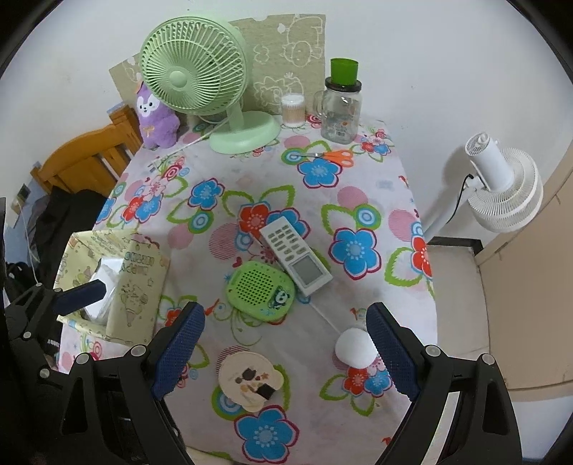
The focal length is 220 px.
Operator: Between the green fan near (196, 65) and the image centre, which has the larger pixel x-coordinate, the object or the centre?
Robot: the centre
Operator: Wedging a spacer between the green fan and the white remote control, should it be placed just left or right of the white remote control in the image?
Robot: left
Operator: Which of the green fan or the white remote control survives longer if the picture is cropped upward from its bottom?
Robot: the green fan
